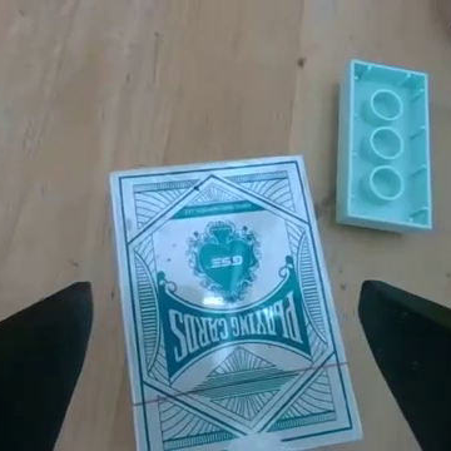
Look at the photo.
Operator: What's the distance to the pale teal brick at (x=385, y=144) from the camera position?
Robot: 0.152 m
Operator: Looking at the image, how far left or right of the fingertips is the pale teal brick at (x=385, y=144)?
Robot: 0.065 m right
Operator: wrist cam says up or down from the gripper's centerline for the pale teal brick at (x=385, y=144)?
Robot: up
